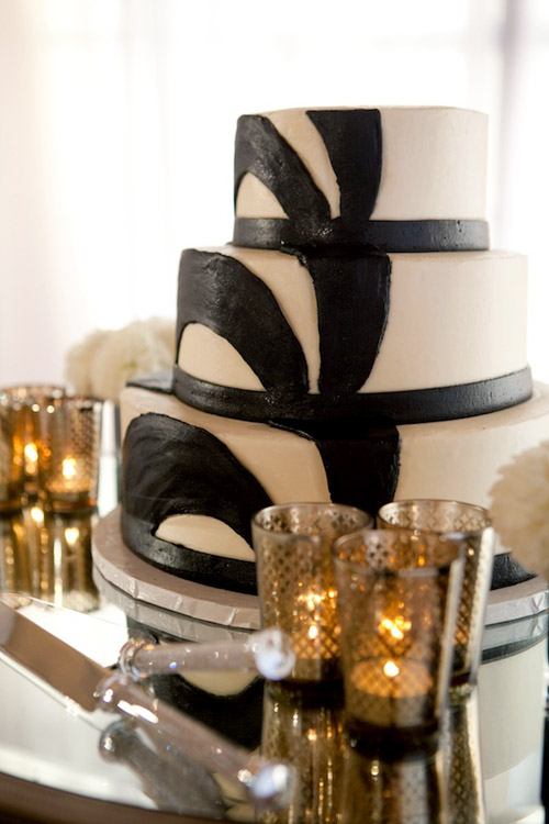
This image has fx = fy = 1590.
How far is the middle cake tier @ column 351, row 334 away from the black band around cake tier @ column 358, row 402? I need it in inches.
1.7 in or so.
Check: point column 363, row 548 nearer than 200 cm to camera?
yes
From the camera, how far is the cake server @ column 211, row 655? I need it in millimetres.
828 mm.
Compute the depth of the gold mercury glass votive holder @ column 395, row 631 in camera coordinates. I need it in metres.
Roughly 0.760 m from the viewpoint.
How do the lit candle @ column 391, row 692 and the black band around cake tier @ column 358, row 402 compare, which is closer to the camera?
The closer one is the lit candle.
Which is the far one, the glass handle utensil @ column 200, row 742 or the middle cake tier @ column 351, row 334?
That would be the middle cake tier.
